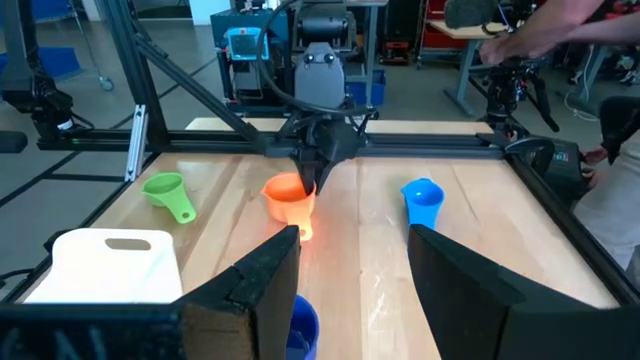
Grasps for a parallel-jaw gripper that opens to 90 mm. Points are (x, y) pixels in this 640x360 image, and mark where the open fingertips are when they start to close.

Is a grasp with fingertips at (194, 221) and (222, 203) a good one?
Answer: No

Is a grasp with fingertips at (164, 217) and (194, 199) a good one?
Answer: Yes

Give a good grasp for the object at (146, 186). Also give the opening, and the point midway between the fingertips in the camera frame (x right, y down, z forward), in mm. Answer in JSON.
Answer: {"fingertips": [[155, 215], [196, 192]], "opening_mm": 77, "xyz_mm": [-240, 35, 538]}

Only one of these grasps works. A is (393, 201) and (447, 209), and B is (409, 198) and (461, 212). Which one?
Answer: A

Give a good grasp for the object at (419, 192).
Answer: [[392, 203], [447, 212]]

